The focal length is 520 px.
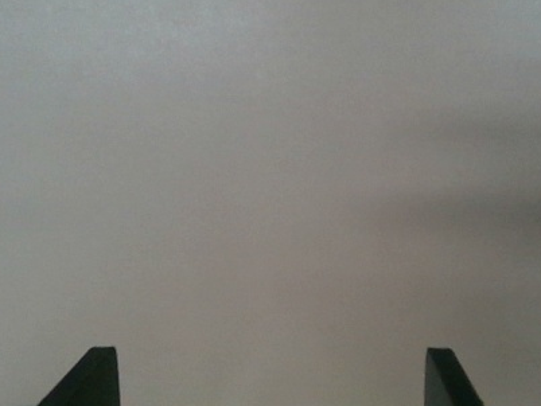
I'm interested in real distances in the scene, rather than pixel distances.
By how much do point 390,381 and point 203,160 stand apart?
372mm

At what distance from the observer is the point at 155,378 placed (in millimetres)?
717

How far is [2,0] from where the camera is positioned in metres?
0.61

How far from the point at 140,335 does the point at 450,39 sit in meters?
0.53

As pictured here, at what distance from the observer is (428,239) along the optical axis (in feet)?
2.05

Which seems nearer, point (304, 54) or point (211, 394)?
point (304, 54)

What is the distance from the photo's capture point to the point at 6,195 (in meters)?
0.68

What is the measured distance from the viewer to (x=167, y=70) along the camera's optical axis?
24.09 inches

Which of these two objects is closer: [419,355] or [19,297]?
[419,355]

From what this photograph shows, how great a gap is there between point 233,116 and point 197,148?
59mm

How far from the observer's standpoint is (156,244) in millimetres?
668

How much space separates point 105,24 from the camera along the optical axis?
23.91 inches

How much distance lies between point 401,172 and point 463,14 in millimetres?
190

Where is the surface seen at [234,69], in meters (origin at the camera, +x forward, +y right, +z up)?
(0.602, -0.040, 0.155)

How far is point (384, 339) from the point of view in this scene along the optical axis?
664 millimetres

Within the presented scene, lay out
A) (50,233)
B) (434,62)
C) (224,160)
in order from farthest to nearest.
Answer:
(50,233), (224,160), (434,62)

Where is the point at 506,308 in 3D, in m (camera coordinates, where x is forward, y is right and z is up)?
(0.634, 0.295, -0.132)

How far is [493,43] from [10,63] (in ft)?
1.84

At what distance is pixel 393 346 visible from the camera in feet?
2.18

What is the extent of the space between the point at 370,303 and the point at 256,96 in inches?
11.50

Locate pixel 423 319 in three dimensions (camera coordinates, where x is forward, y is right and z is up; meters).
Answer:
(0.651, 0.193, -0.147)

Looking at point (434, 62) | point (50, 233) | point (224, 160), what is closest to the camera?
point (434, 62)

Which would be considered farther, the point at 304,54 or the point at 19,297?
the point at 19,297
